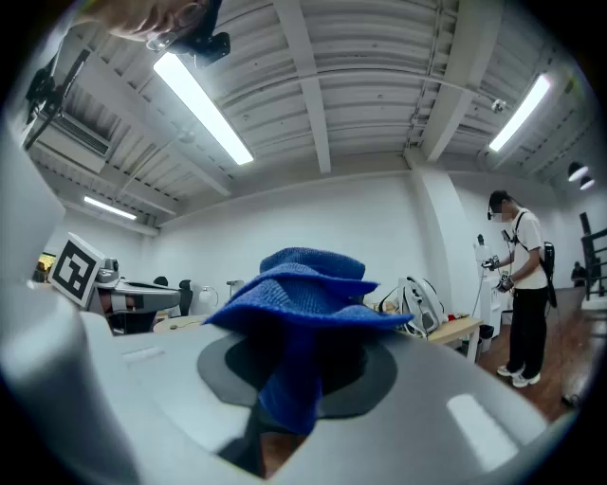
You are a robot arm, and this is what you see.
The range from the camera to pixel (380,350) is 49 millimetres.
